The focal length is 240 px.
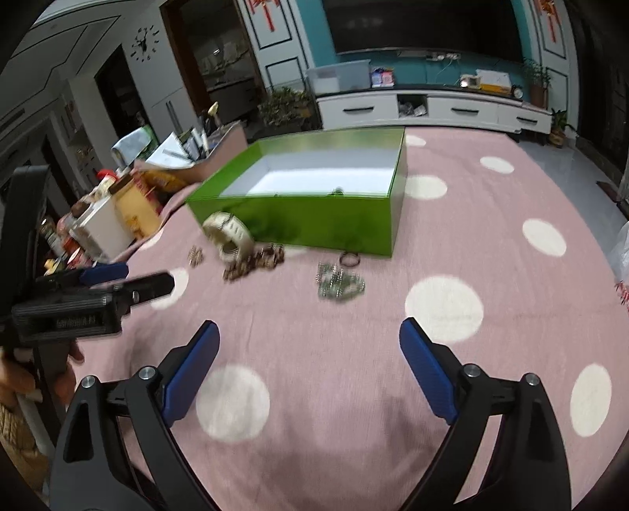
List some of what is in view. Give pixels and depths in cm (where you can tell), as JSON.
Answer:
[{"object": "cream watch", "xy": [230, 234], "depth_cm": 25.3}, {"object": "open green box", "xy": [299, 224], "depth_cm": 25.4}, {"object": "dark ring", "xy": [350, 260]}, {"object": "brown bead bracelet", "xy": [256, 263]}]

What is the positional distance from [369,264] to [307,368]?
11.9cm

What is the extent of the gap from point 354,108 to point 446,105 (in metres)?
0.714

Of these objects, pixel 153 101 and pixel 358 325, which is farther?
pixel 153 101

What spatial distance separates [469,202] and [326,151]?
0.814 ft

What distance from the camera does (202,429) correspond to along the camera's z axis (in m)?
0.149

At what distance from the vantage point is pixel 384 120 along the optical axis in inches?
62.09

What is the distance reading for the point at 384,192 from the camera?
325 mm

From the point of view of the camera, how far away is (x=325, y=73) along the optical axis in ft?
4.679

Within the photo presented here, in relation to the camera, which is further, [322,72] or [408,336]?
[322,72]

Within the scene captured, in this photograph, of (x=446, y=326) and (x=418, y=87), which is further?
(x=418, y=87)

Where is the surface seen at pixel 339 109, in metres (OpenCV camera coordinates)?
(0.211, -1.114, 1.596)

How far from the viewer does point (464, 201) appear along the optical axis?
275 millimetres

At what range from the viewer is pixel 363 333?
0.190m

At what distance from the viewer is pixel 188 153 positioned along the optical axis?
510 millimetres

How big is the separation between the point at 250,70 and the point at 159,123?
1.816 meters

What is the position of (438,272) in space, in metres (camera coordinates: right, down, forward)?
(0.123, 0.017, 0.211)

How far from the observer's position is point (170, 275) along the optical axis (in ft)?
0.511
